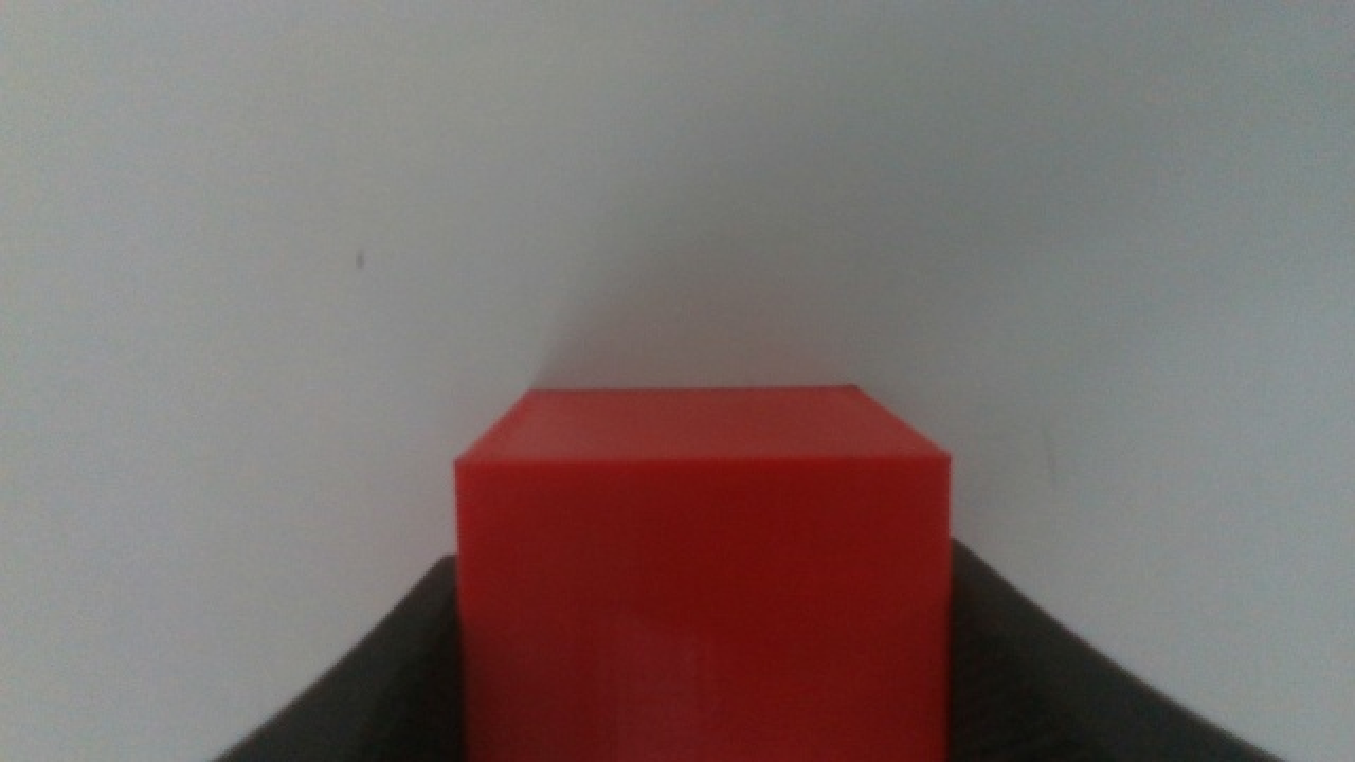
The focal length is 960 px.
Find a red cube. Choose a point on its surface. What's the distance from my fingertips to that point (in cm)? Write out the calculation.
Where the fingertips would meet: at (708, 631), depth ≈ 11.9 cm
Red cube: at (703, 528), depth ≈ 9.8 cm
Ahead = object depth - fingertip depth = 9.8 - 11.9 = -2.1 cm
Right of the fingertips ≈ -0.1 cm
Down from the fingertips ≈ -1.6 cm
Distance = sqrt(ahead^2 + right^2 + down^2) = sqrt((-2.1)^2 + (-0.1)^2 + (-1.6)^2) = 2.6 cm
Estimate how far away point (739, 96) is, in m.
0.152
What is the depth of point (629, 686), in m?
0.098
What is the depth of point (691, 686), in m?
0.098
